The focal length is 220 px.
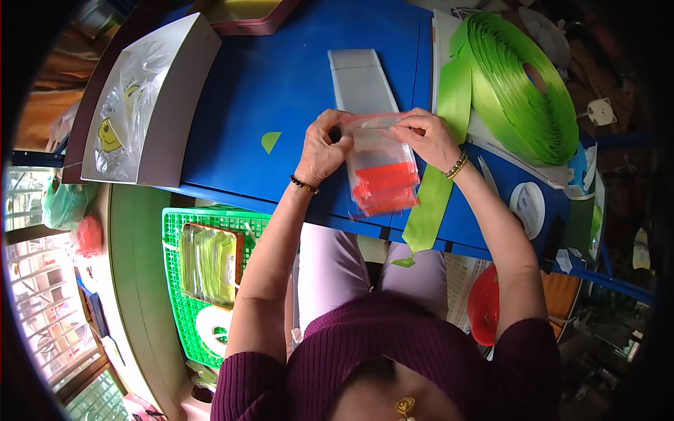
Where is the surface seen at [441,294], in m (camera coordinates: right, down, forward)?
(0.259, 0.185, 0.464)

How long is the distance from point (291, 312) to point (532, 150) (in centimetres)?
65.3

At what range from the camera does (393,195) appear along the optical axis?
0.35 metres

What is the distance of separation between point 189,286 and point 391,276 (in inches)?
23.00

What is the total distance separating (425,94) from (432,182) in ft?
0.57

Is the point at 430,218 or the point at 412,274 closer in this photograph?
the point at 430,218

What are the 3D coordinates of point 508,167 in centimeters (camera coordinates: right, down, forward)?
(37.0, -11.2, 34.2)

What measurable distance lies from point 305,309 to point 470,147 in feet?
1.67

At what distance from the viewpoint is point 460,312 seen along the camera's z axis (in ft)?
2.06

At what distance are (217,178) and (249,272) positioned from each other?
189 mm

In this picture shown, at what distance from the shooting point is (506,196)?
1.162ft

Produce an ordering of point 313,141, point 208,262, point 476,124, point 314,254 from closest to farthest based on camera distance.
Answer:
point 313,141 < point 476,124 < point 314,254 < point 208,262

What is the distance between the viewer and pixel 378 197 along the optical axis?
35.2 centimetres

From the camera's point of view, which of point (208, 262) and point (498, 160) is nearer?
point (498, 160)

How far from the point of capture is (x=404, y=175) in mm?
344

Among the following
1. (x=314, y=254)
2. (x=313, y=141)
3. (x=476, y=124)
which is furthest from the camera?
(x=314, y=254)

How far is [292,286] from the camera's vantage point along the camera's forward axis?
1.699 feet

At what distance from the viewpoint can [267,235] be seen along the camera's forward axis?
29.0 centimetres

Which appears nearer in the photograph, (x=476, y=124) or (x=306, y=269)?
(x=476, y=124)

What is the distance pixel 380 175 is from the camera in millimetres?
343

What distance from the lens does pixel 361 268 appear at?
0.50 m

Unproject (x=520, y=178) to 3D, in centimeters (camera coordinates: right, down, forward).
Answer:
(40.9, -9.0, 34.1)

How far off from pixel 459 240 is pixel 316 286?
0.31 meters
